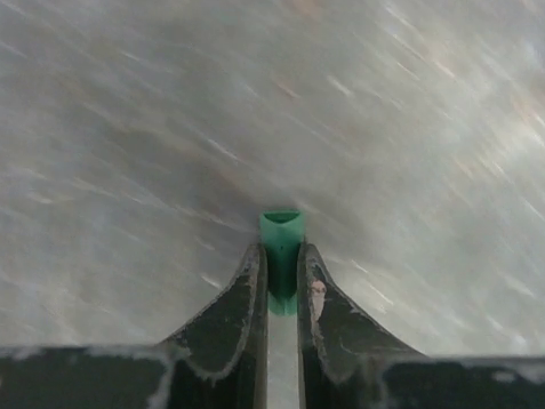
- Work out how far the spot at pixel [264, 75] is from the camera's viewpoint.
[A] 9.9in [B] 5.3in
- [B] 5.3in
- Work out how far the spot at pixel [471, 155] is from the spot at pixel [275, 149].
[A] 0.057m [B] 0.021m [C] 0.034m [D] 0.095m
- [A] 0.057m
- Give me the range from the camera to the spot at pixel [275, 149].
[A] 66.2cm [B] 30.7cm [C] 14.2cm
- [C] 14.2cm
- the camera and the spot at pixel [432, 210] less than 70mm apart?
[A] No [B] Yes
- [A] No
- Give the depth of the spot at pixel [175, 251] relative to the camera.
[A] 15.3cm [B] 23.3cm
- [A] 15.3cm
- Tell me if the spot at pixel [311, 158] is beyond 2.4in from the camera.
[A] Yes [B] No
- [A] Yes
